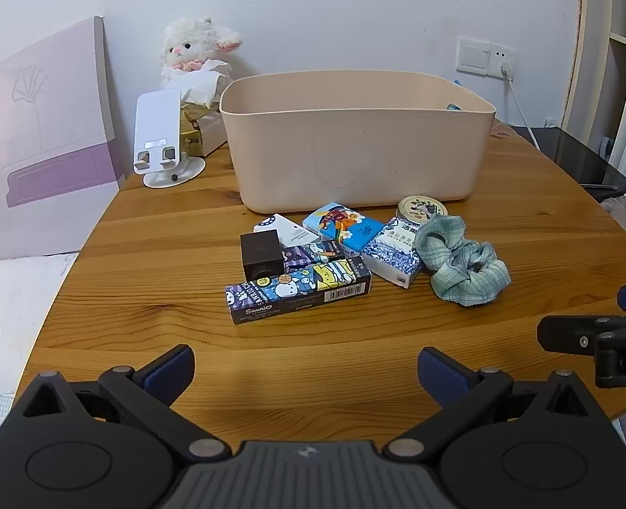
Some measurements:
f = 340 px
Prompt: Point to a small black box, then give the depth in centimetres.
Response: (262, 254), 26.7 centimeters

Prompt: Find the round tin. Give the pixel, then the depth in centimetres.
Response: (421, 208), 33.1 centimeters

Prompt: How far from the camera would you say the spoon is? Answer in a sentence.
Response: I can't answer that: there isn't a spoon in the photo.

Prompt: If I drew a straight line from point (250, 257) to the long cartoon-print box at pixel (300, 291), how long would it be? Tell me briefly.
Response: ~5.1 centimeters

